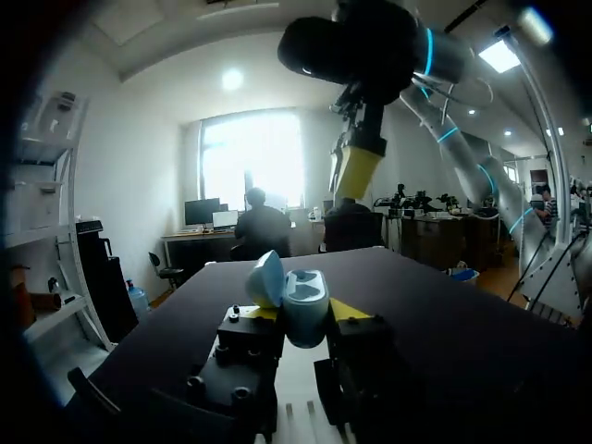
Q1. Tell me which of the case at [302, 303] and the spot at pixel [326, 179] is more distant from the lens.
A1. The more distant is the spot at pixel [326, 179].

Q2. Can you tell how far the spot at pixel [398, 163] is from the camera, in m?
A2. 2.543 m from the camera.

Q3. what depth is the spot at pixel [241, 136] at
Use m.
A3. It's about 2.658 m away.

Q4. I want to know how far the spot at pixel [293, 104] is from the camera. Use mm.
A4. Around 2577 mm.

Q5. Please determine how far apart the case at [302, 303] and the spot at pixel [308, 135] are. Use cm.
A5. 299.5 cm or so.

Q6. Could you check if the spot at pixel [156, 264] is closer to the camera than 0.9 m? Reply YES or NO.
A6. NO

